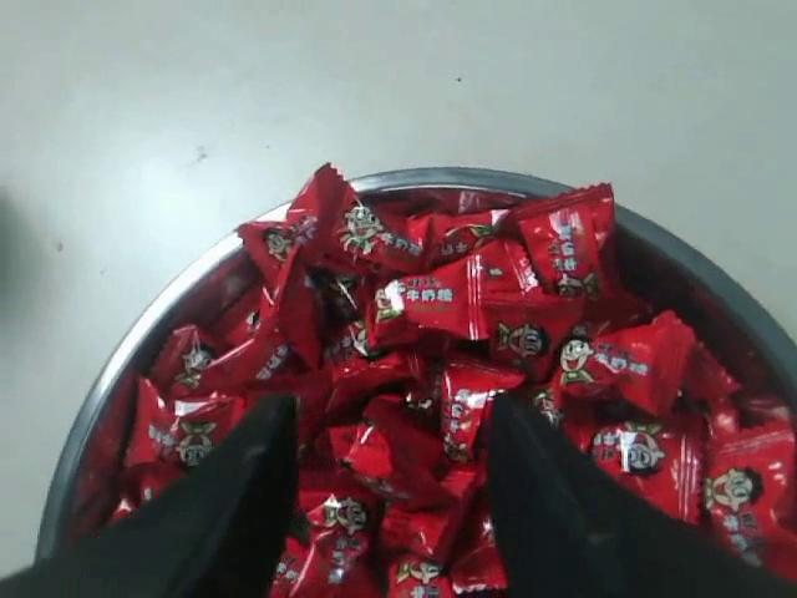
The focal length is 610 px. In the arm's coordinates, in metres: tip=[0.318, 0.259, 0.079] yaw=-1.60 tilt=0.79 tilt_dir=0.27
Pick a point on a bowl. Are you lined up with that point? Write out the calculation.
Bowl: pixel (663, 268)
Where the gripper would land if lowered straight down: (459, 469)
Error right in the image ≈ 0.064 m
Error up in the image ≈ 0.056 m
Image right, in the arm's axes = (cos(yaw), sin(yaw)) = (cos(-1.60), sin(-1.60)) = (-0.029, -1.000)
Image up, in the arm's axes = (-sin(yaw), cos(yaw)) = (1.000, -0.029)
Move = error right · image right + error up · image up = 0.064 · (-0.029, -1.000) + 0.056 · (1.000, -0.029) = (0.054, -0.066) m
Target = tip + move = (0.318, 0.259) + (0.054, -0.066) = (0.372, 0.193) m
Distance to move = √(0.054² + (-0.066)²) = 0.085 m
Lined up (within 0.02 m)? 0.085 ≥ 0.02, so no
